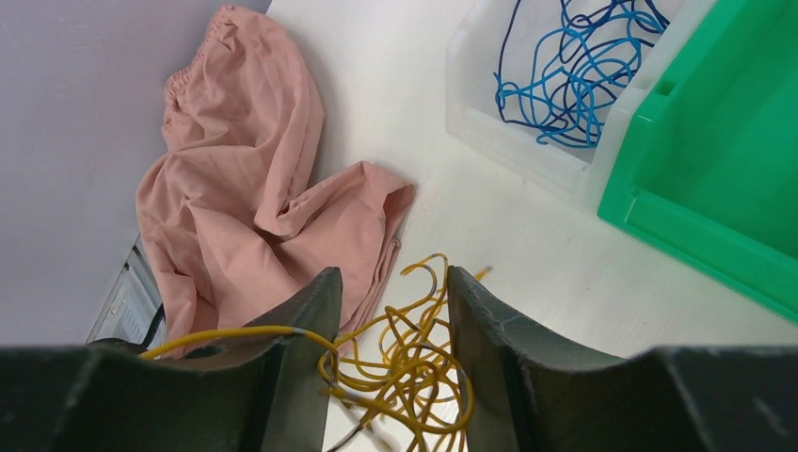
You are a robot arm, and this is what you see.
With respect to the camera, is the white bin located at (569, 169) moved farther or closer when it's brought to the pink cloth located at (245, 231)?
farther
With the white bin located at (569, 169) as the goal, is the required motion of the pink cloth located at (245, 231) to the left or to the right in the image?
right
